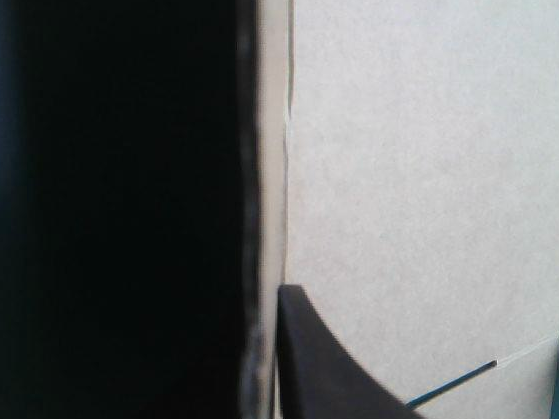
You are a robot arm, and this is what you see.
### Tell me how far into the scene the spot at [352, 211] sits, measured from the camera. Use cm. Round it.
Looks like 16 centimetres.

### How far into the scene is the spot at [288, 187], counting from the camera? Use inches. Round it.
Estimated at 6 inches.

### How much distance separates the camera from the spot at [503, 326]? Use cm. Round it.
Approximately 23 centimetres.

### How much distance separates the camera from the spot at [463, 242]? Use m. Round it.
Around 0.20 metres.

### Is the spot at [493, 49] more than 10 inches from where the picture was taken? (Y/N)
N

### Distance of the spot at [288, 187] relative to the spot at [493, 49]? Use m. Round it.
approx 0.10 metres

